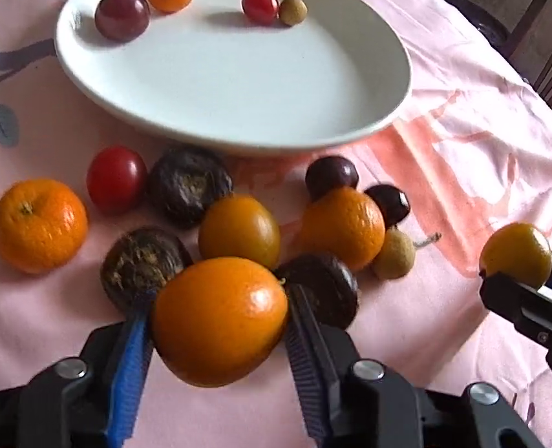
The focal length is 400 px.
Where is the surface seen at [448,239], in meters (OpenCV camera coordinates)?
(0.108, 0.011, 0.232)

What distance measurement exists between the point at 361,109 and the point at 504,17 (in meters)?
1.538

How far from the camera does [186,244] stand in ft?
0.624

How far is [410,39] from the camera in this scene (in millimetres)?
348

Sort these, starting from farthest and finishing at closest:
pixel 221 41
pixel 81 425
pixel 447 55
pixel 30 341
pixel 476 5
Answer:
pixel 476 5 → pixel 447 55 → pixel 221 41 → pixel 30 341 → pixel 81 425

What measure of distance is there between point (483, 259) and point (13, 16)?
38.2 cm

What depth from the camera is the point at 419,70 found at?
323 millimetres

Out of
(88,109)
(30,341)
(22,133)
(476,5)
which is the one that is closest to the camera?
(30,341)

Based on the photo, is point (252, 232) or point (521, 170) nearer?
point (252, 232)

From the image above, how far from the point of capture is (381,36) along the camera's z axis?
0.960 feet

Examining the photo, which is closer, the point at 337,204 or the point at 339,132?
the point at 337,204

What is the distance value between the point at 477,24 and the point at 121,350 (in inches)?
61.85

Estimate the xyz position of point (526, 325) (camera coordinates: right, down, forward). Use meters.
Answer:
(0.107, 0.044, 0.141)

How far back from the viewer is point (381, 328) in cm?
19.1

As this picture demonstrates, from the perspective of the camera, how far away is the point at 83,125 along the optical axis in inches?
8.35

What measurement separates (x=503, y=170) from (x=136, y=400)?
0.303 meters

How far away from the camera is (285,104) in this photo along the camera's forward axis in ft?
0.824

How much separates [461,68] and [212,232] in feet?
1.037

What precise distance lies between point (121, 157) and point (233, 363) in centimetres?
12.2

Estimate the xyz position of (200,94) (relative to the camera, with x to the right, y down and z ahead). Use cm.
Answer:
(-4.6, -8.2, 23.9)

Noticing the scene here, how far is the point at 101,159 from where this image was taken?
0.174m

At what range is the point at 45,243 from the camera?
0.476 feet
